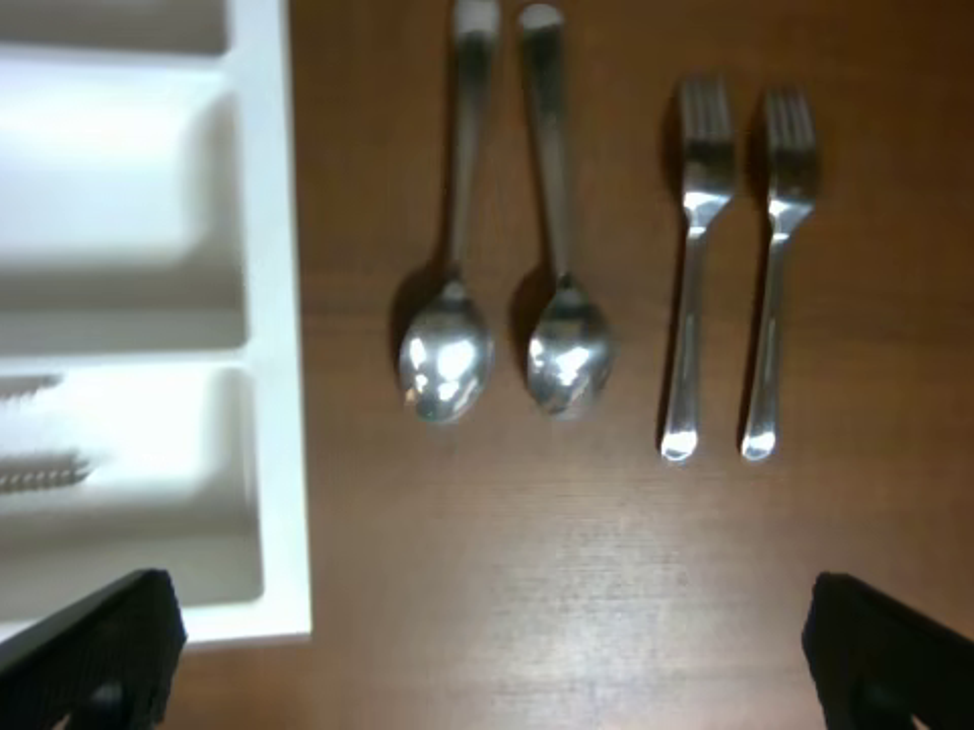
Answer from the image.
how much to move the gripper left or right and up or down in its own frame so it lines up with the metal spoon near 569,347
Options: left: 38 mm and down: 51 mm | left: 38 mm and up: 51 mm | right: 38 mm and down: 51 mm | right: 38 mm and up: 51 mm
right: 38 mm and down: 51 mm
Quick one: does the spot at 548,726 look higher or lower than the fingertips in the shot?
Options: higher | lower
lower
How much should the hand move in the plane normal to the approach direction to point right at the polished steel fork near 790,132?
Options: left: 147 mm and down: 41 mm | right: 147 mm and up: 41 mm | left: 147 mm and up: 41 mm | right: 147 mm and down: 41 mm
right: 147 mm and up: 41 mm
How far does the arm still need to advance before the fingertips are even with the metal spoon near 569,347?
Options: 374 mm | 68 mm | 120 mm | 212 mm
212 mm
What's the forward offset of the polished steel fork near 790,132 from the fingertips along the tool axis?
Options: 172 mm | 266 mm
266 mm
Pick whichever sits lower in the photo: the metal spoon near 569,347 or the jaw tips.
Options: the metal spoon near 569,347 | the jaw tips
the jaw tips
